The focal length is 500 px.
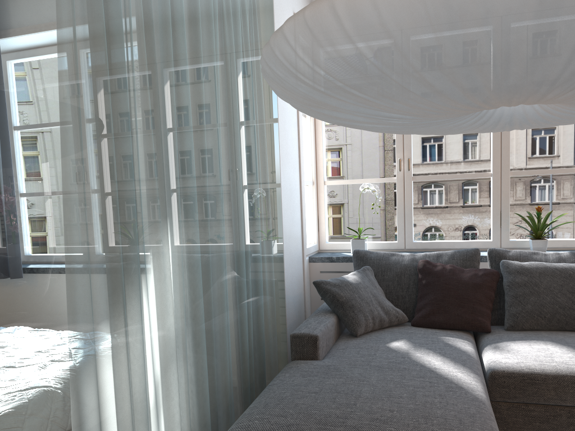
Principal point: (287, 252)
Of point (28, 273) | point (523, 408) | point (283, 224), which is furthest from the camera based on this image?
point (283, 224)

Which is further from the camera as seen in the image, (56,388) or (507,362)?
(507,362)

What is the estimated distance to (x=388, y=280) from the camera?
3.24m

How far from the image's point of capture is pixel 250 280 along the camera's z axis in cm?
261

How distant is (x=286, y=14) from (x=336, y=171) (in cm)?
5953

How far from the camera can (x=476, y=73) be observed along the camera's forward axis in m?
1.04

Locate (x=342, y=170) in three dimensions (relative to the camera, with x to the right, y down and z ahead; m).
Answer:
(6.78, -10.23, 61.54)

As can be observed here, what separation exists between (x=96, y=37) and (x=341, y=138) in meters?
61.6

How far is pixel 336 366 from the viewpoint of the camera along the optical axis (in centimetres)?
237

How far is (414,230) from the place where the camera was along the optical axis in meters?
58.9

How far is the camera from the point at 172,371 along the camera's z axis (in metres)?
1.84

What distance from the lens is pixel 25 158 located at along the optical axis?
1192mm

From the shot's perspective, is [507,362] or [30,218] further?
[507,362]

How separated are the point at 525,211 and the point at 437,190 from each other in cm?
969

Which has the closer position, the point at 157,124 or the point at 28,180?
the point at 28,180

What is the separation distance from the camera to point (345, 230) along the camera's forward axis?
61.8 m

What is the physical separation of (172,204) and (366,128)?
2.48 ft

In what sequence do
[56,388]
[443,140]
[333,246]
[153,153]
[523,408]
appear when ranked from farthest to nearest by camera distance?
[443,140] → [333,246] → [523,408] → [153,153] → [56,388]

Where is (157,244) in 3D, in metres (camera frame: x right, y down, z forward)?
(-0.46, -0.03, 1.75)

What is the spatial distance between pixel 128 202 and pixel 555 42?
123 centimetres

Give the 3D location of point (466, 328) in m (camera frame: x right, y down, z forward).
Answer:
(1.04, 0.44, 2.90)

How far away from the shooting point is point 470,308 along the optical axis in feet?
9.60

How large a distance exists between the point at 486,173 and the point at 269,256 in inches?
72.7
